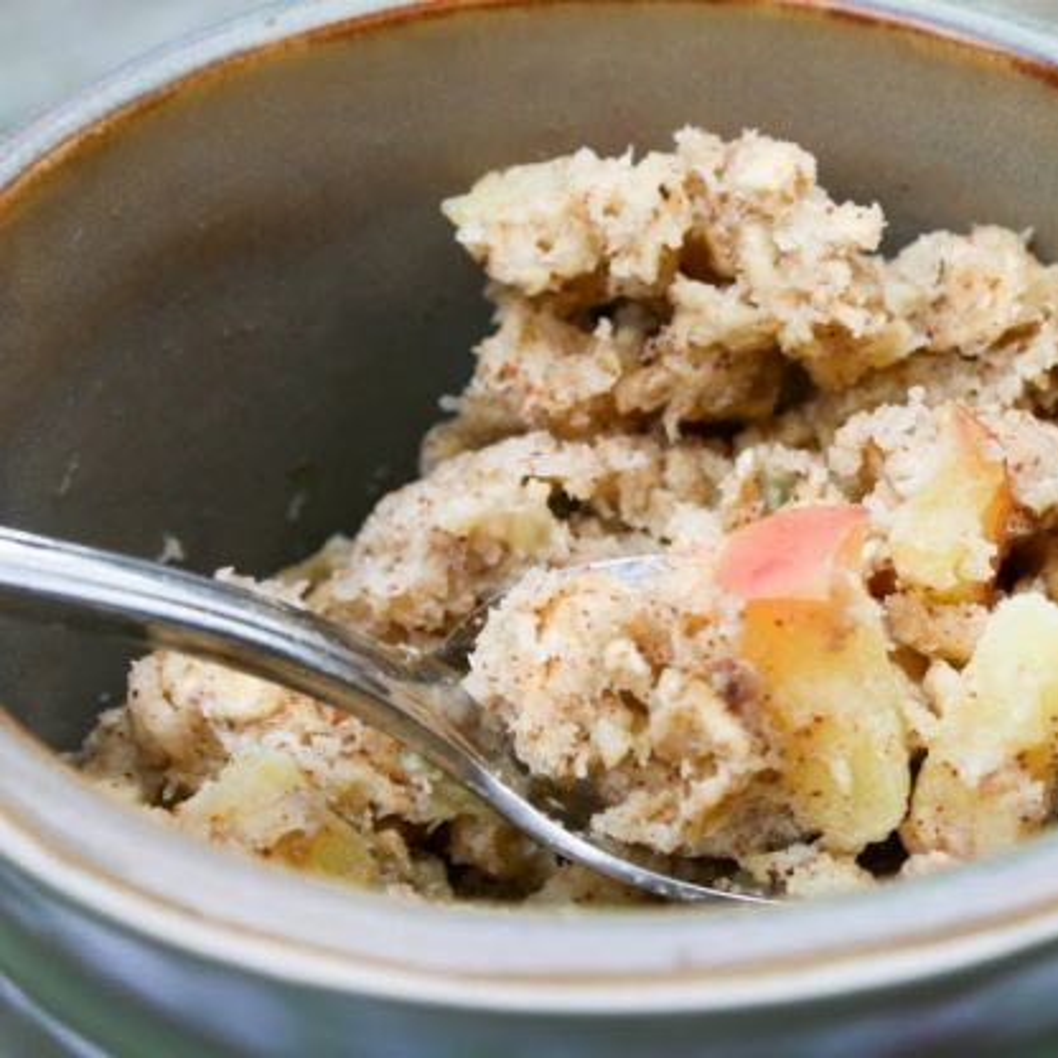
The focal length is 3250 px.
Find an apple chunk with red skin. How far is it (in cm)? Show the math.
Position in the image: (822, 670)
Edge pixels: (784, 512), (865, 843)
Span in pixels = √((865 - 784)² + (843 - 512)²) = 341 px
Real span ≈ 1.9 cm
Depth = focal length · real span / span in pixels = 3250 · 1.9 / 341 = 18.1 cm
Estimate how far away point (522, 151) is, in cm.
21.5
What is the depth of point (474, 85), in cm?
21.2
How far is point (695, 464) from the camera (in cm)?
20.8
